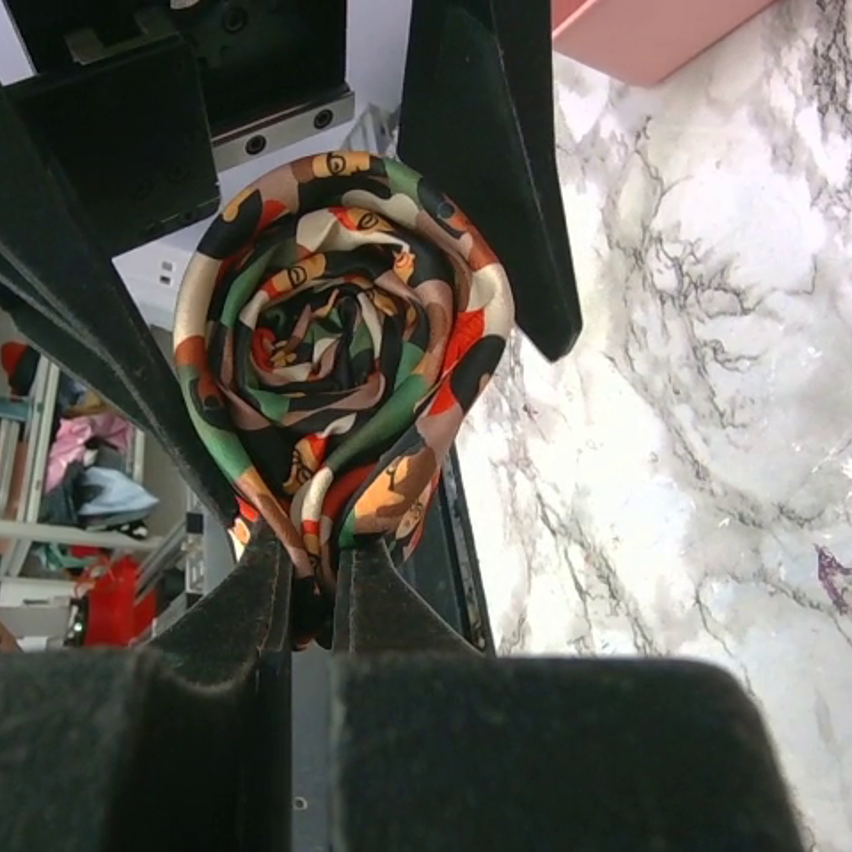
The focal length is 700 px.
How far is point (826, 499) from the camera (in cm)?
28.7
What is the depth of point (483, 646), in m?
0.452
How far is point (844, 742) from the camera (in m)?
0.267
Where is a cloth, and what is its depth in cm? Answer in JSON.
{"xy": [347, 309], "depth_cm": 14.0}
